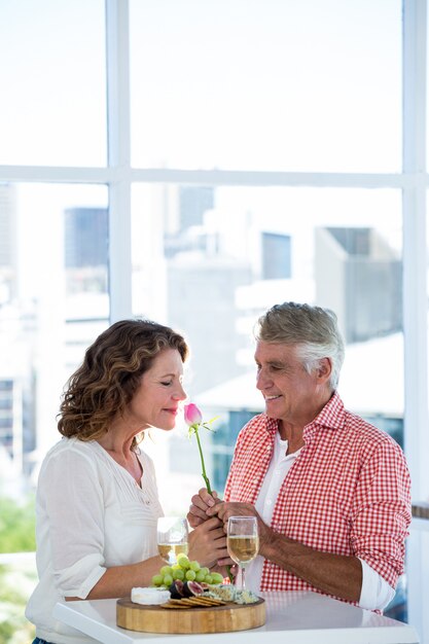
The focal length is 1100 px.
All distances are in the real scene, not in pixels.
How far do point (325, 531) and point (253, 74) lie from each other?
226cm

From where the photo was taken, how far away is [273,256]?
15.4 ft

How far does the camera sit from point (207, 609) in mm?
2477

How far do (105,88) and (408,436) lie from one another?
1959mm

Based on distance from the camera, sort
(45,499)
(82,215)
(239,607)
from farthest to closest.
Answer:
(82,215) > (45,499) > (239,607)

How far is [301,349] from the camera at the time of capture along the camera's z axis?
330 centimetres

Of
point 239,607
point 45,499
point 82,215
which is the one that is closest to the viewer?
point 239,607

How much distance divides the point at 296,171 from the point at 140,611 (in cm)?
264

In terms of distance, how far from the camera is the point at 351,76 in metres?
4.78

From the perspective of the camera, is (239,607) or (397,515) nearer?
(239,607)

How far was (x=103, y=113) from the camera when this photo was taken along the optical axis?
14.7ft

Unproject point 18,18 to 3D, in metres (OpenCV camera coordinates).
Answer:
(-0.78, -1.21, 4.38)

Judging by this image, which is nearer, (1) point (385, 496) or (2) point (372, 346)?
(1) point (385, 496)

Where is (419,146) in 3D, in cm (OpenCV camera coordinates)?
(89, -76, 475)

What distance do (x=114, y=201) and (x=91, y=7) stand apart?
79 cm

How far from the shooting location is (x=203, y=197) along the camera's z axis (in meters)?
4.63

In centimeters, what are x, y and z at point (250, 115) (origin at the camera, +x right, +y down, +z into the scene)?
(15, -88, 467)

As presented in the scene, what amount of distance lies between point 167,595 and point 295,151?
2.61m

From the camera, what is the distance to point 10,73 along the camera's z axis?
4363 mm

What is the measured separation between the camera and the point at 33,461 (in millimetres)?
4398

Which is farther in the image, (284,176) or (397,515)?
(284,176)

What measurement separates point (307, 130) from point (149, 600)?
2713 millimetres

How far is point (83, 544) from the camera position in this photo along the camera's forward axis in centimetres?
289
